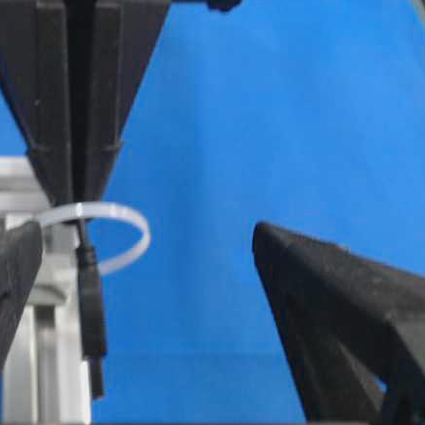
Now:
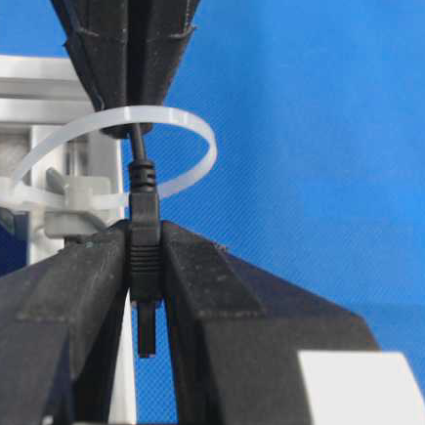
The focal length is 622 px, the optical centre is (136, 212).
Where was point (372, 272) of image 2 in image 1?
hidden
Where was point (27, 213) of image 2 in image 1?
hidden
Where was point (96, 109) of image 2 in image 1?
[51, 206]
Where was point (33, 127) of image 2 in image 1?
[7, 217]
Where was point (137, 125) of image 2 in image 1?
[83, 217]
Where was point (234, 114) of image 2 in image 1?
[173, 197]
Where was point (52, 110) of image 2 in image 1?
[21, 202]
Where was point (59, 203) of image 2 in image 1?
hidden
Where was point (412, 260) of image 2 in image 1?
hidden
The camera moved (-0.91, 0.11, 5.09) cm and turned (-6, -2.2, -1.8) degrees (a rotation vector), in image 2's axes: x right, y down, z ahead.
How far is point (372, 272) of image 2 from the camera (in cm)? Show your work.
In image 1: hidden, so can't triangulate
Estimated depth ≈ 23.0 cm
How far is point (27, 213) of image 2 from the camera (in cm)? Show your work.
In image 1: hidden, so can't triangulate
Estimated depth ≈ 18.8 cm
